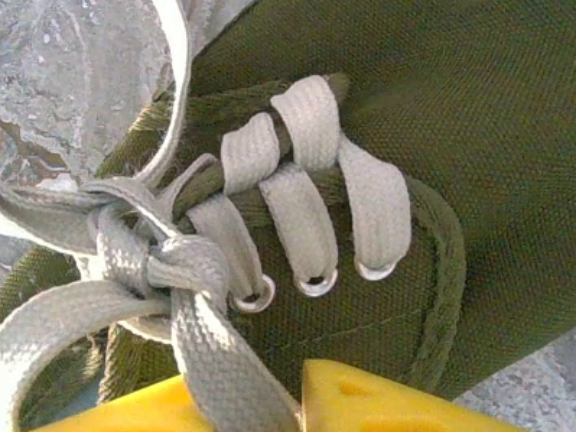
### Which sits in front relative to the camera, the point at <469, 413> or the point at <399, 165>?
the point at <469, 413>

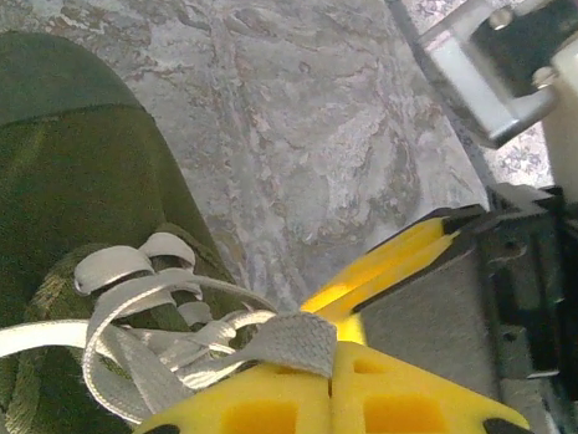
### Which sits in front relative to the camera, the point at <517, 122> or the point at <308, 209>?
the point at <517, 122>

